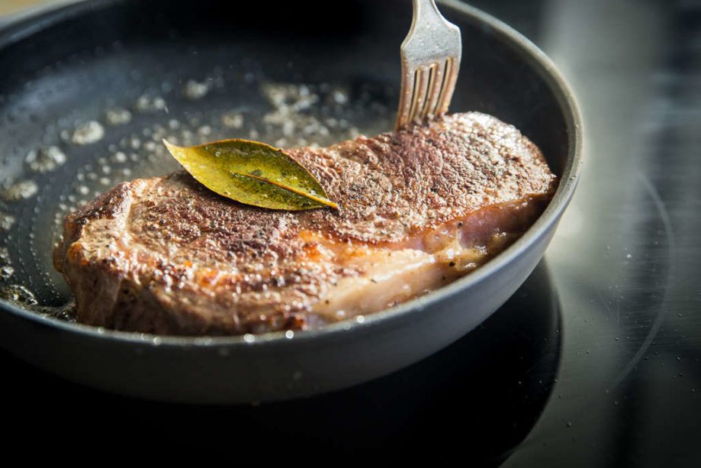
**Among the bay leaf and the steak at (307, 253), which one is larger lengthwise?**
steak

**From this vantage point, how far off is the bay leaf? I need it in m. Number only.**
0.439

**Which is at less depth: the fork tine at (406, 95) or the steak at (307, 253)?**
steak

